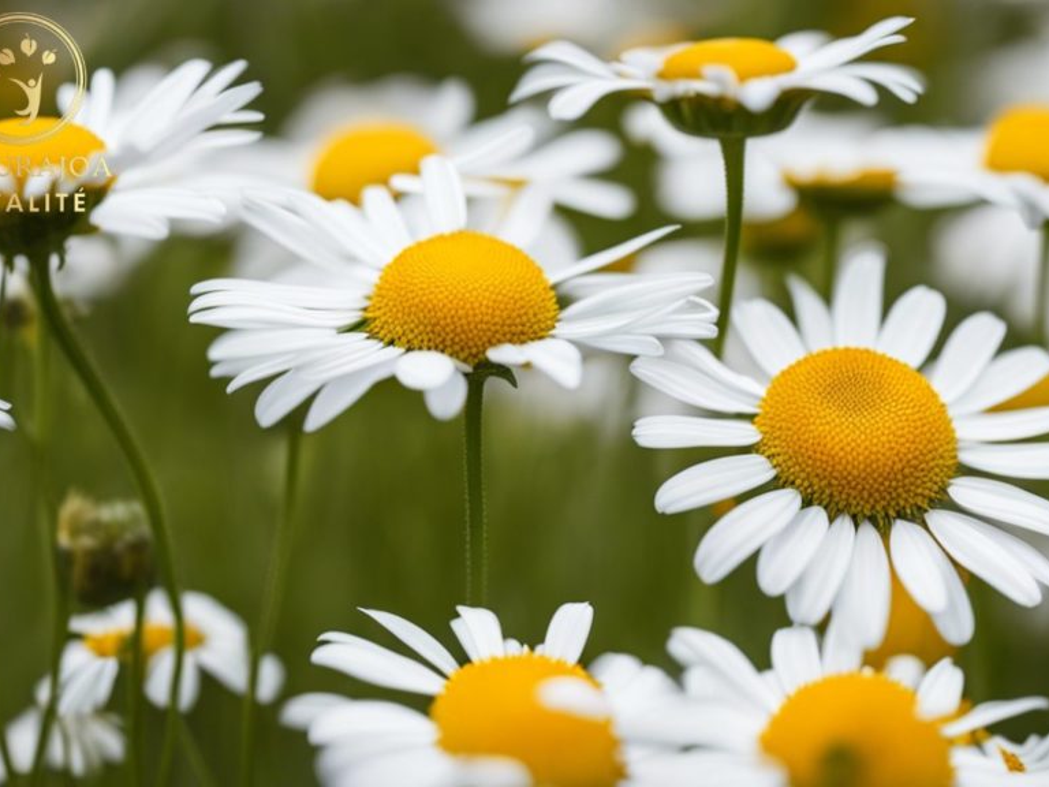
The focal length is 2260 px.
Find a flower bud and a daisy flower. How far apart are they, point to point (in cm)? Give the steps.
Flower bud: pixel (105, 549), depth ≈ 20.7 cm
Daisy flower: pixel (429, 301), depth ≈ 19.3 cm
Difference in the image plane ≈ 3.8 cm
Depth difference = 20.7 − 19.3 = 1.4 cm
Straight-line distance = √(difference in the image plane² + depth difference²) = √(3.8² + 1.4²) = 4.0 cm
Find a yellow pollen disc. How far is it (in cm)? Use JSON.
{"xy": [858, 435], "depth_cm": 19.4}
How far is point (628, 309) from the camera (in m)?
0.197
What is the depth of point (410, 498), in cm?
30.6
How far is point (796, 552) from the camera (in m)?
0.187
